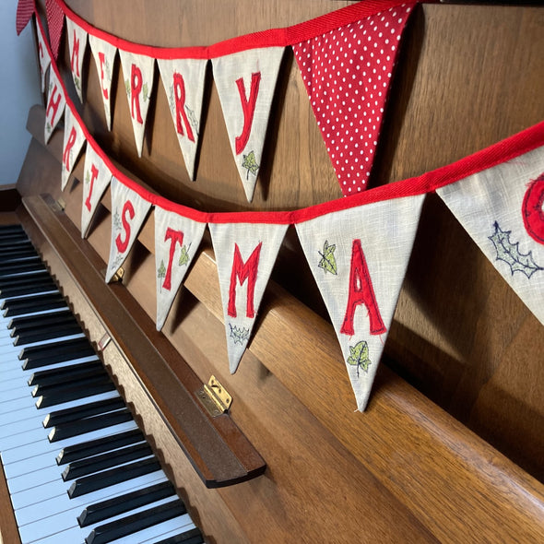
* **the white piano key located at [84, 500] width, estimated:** 2.6 centimeters
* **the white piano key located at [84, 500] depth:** 76.9 centimeters
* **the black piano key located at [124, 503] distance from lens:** 75.8 centimeters
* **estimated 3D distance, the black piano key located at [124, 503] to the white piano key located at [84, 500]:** 3.9 centimeters
